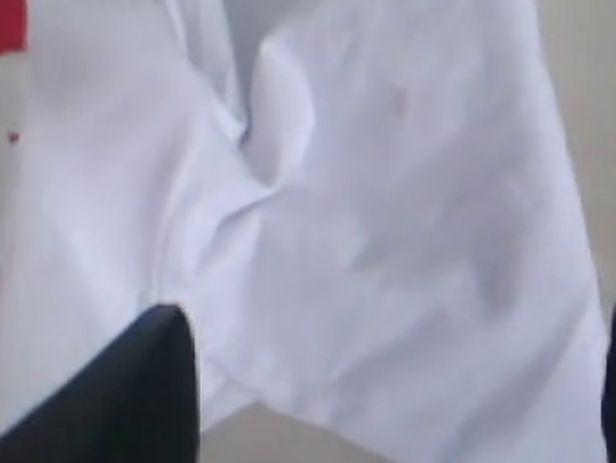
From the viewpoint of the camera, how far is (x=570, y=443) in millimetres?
227

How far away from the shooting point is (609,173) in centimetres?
22.6

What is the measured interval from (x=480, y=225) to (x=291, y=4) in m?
0.08

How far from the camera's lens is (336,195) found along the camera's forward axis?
25.2 cm

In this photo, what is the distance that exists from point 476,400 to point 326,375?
0.133ft

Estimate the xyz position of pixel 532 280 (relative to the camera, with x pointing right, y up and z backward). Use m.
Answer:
(0.056, -0.012, -0.231)

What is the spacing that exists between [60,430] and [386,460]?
174 millimetres

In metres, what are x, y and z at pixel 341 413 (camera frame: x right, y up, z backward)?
(0.009, -0.047, -0.251)

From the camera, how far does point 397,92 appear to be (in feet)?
0.81

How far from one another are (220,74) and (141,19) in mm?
27

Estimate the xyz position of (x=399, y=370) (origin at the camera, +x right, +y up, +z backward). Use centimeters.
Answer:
(2.4, -3.6, -24.4)

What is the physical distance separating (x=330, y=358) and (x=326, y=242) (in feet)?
0.10

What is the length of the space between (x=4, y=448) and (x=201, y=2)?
0.661ft

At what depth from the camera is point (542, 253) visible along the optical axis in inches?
9.08

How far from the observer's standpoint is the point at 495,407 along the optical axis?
234mm

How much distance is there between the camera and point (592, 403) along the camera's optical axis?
226 mm

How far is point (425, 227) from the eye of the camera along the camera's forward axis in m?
0.24

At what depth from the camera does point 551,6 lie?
0.759 feet
